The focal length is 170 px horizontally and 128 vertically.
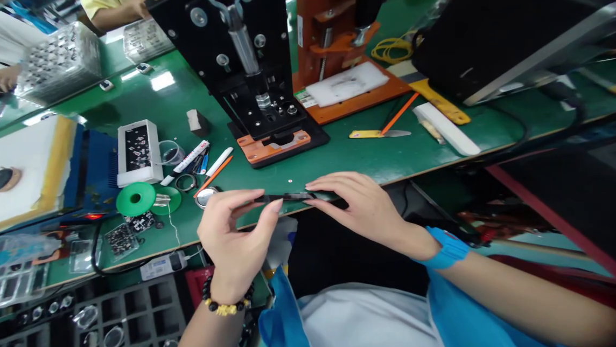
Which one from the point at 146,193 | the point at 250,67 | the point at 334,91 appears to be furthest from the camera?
the point at 334,91

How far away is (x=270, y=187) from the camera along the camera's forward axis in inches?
11.42

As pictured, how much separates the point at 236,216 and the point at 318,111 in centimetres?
27.2

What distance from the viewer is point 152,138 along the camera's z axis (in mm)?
288

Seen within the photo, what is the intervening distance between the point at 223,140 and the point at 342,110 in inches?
9.32

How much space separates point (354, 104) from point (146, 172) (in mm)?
417

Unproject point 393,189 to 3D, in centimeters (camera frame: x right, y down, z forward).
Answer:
(42.2, 11.5, 105.7)

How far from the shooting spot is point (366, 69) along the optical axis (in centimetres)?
33.1

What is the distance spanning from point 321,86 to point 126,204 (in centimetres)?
43.2

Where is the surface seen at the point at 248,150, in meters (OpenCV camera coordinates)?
(-0.107, -0.054, 0.283)

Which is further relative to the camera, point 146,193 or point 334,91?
point 334,91

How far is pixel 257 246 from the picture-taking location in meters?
0.160

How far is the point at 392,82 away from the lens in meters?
0.341

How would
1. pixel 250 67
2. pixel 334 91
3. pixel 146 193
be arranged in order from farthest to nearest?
pixel 334 91 > pixel 146 193 > pixel 250 67

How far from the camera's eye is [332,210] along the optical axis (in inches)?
10.13

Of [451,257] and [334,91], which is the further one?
[334,91]

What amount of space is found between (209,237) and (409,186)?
1086 mm

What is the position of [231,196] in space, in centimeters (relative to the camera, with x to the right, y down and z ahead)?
(-7.5, 3.1, 15.3)

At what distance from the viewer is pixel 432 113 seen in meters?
0.338

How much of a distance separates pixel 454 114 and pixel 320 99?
202 millimetres

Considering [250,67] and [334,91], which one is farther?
[334,91]

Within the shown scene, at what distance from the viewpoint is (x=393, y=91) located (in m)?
0.338

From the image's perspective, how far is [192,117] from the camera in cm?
29.7
